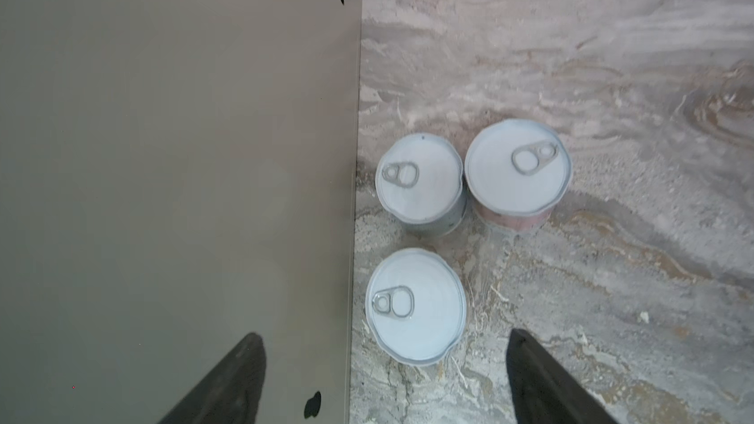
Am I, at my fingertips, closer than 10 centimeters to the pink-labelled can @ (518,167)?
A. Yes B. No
B
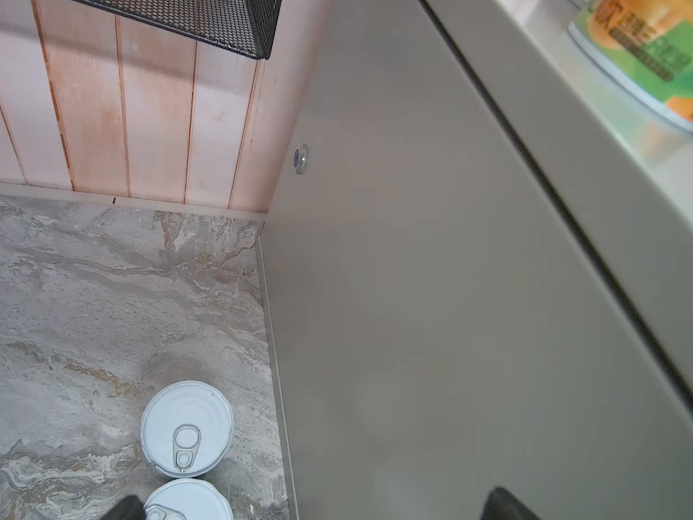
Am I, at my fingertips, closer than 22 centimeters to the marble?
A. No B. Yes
A
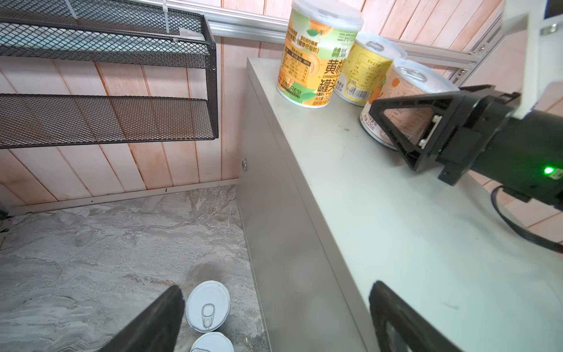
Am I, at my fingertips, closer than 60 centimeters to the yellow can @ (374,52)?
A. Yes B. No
A
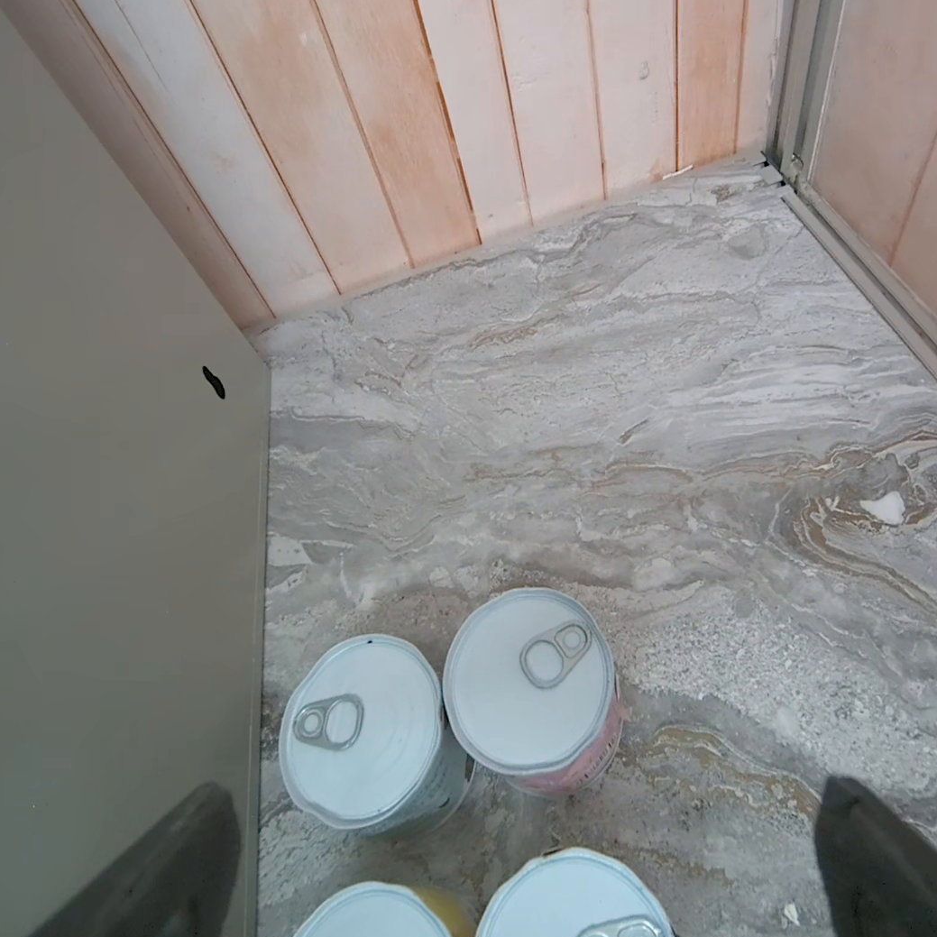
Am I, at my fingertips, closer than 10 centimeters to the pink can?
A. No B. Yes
A
